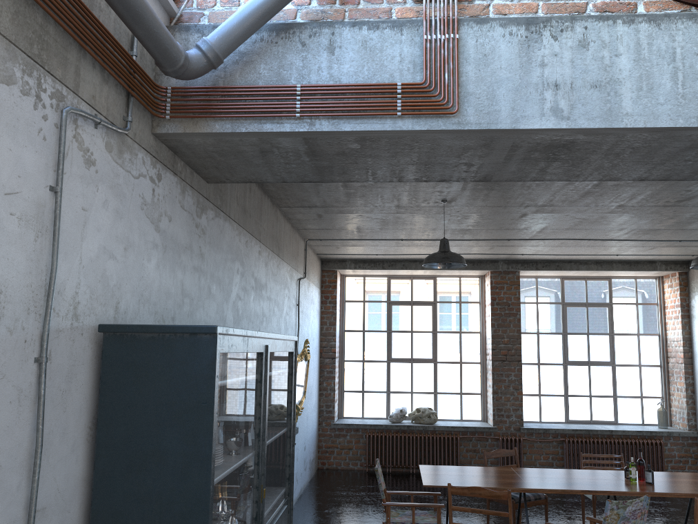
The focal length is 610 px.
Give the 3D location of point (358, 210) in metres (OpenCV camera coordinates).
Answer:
(0.12, -0.64, 7.56)

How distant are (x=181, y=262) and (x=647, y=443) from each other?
387 inches

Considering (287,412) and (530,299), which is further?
(530,299)

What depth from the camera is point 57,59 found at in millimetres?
2575

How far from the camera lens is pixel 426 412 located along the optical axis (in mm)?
11392

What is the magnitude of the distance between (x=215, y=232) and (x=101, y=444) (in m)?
2.31

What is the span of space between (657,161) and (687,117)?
2.12ft

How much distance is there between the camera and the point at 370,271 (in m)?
12.0

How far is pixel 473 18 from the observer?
3.52 metres

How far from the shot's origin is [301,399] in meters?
9.02

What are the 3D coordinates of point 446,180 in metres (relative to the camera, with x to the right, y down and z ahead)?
(0.71, -0.59, 4.46)

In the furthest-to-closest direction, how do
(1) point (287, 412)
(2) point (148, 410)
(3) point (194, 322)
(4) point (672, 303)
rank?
1. (4) point (672, 303)
2. (1) point (287, 412)
3. (3) point (194, 322)
4. (2) point (148, 410)

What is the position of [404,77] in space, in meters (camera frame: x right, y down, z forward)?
(0.32, -1.05, 3.50)

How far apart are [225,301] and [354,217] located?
319cm

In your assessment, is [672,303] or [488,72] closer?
[488,72]

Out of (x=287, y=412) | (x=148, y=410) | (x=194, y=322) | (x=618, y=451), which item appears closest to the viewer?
(x=148, y=410)

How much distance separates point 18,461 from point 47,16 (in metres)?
1.77

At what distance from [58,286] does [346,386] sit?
395 inches

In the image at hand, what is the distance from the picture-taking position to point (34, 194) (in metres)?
2.41

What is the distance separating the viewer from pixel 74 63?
271 cm

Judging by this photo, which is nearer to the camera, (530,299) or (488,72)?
(488,72)

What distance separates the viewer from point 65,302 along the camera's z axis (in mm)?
2649

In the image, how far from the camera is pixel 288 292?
8.18 metres
